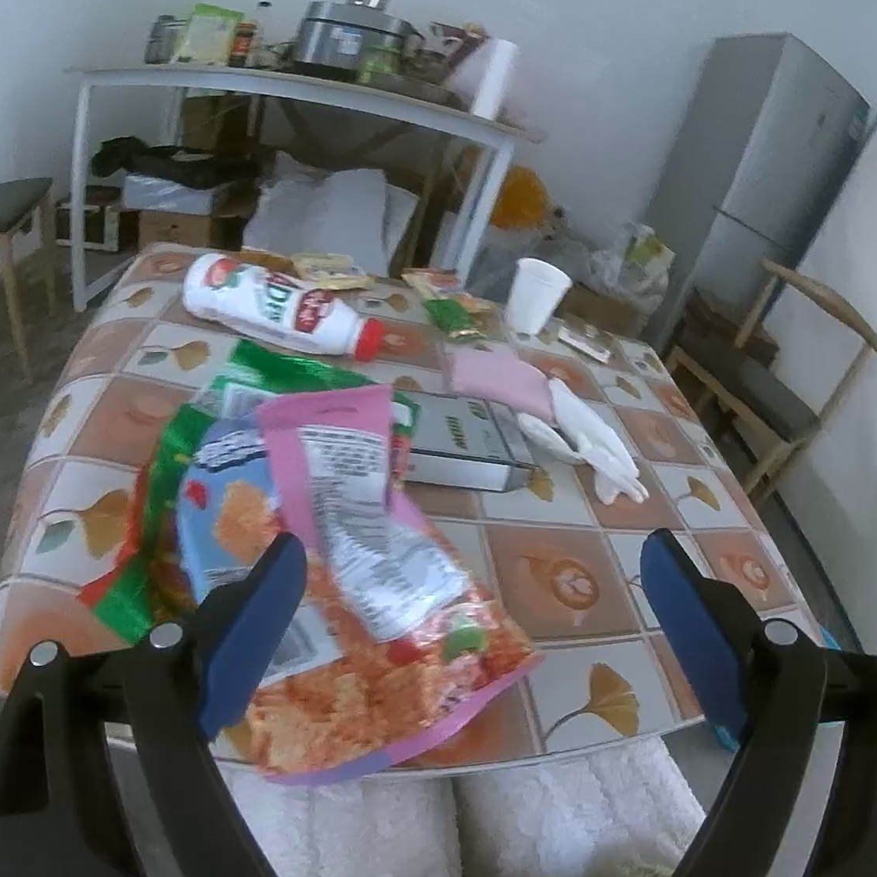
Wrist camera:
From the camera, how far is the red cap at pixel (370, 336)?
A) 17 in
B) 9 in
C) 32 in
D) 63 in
A
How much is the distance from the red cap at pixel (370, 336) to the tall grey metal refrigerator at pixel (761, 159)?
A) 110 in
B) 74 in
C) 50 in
B
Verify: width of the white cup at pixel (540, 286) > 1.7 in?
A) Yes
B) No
A
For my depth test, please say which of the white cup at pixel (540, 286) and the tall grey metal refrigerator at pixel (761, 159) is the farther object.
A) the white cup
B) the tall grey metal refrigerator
B
